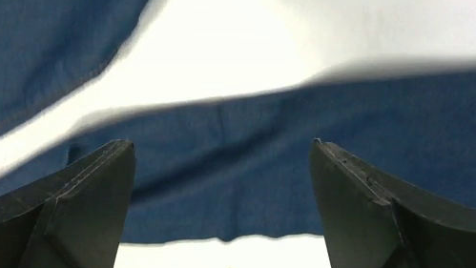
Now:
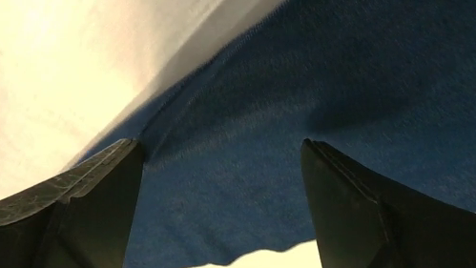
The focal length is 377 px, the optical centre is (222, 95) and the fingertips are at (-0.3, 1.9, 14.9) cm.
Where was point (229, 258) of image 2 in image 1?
[232, 236]
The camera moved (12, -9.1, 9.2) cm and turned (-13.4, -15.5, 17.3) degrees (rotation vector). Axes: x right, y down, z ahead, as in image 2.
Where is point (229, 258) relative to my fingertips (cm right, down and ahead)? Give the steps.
Same point in image 1: (232, 236)
Lens distortion: small
With the camera's turn undone = (232, 236) rotated by (13.4, 15.5, -17.3) degrees = (362, 123)
Shift in y = 123 - 258 = -135 px
Pixels from centre = 123 - 95 = 28 px
Depth = (focal length · move down - pixels from centre · move ahead) / shift = (377 · (-9.1) - 28 · 9.2) / (-135) = (-3430.7 - 257.6) / (-135) = -3688.3 / (-135) = 27.3 cm
Right of the camera = (x - centre x) · depth / focal length = (229 - 222) · 27.3 / 377 = 0.5 cm
Down from the camera = (y - centre y) · depth / focal length = (258 - 95) · 27.3 / 377 = 11.8 cm
Offset = (right, down, depth) - fingertips = (0.5, 11.8, 27.3) - (-0.3, 1.9, 14.9) = (0.8, 9.9, 12.4) cm
If I closed now, would that point be between the fingertips? no
